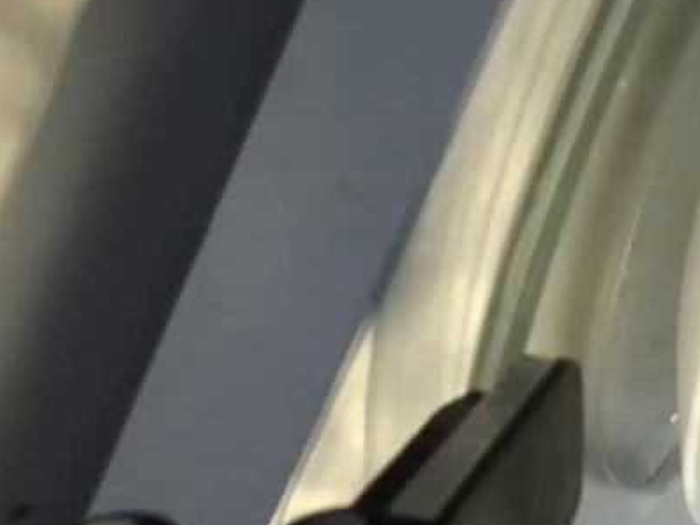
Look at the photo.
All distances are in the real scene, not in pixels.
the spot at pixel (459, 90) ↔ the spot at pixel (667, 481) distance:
14.1 cm
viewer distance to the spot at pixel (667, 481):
25.4 cm
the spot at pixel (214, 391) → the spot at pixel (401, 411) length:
2.4 cm
